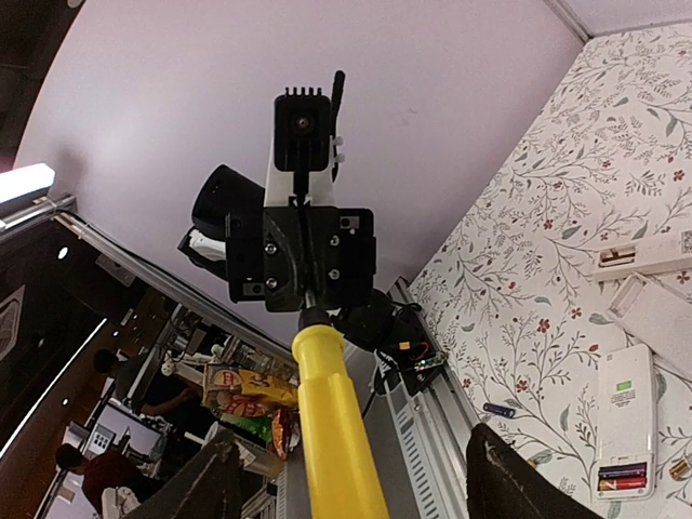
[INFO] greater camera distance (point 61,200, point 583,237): Point 61,200.
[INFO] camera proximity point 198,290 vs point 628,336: Point 628,336.
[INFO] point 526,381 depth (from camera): 14.7 in.
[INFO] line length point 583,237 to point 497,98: 16.3 in.
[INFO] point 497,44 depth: 25.4 in.
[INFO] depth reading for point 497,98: 26.9 in.
